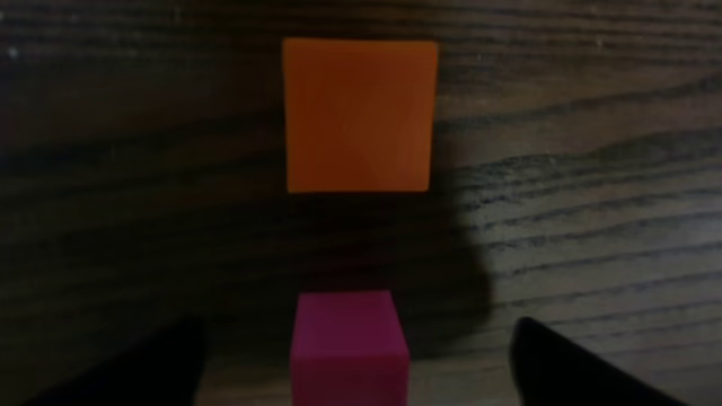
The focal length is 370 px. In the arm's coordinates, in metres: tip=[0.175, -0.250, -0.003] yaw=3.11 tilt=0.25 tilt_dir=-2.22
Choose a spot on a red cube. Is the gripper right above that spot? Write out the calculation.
Red cube: at (350, 351)
Where the gripper would land: (353, 339)
Error right in the picture ≈ -0.002 m
Error up in the picture ≈ 0.010 m (measured in the arm's xy plane; from this camera angle, the point appears below the landing spot)
Picture right, in the arm's axes = (cos(yaw), sin(yaw)) = (cos(3.11), sin(3.11)) = (-1.000, 0.032)
Picture up, in the arm's axes = (-sin(yaw), cos(yaw)) = (-0.032, -1.000)
Move = error right · picture right + error up · picture up = -0.002 · (-1.000, 0.032) + 0.010 · (-0.032, -1.000) = (0.002, -0.010) m
New position = tip + move = (0.175, -0.250) + (0.002, -0.010) = (0.177, -0.260) m
Length of the move = √(0.002² + (-0.010)²) = 0.010 m
Lined up (within 0.02 m)? 0.010 < 0.02, so yes
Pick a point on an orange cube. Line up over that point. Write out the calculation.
Orange cube: at (359, 82)
Where the gripper would land: (353, 339)
Error right in the picture ≈ 0.000 m
Error up in the picture ≈ 0.064 m
Picture right, in the arm's axes = (cos(yaw), sin(yaw)) = (cos(3.11), sin(3.11)) = (-1.000, 0.032)
Picture up, in the arm's axes = (-sin(yaw), cos(yaw)) = (-0.032, -1.000)
Move = error right · picture right + error up · picture up = 0.000 · (-1.000, 0.032) + 0.064 · (-0.032, -1.000) = (-0.002, -0.064) m
New position = tip + move = (0.175, -0.250) + (-0.002, -0.064) = (0.173, -0.314) m
Length of the move = √((-0.002)² + (-0.064)²) = 0.064 m
Lined up before the move (within 0.02 m)? 0.064 ≥ 0.02, so no
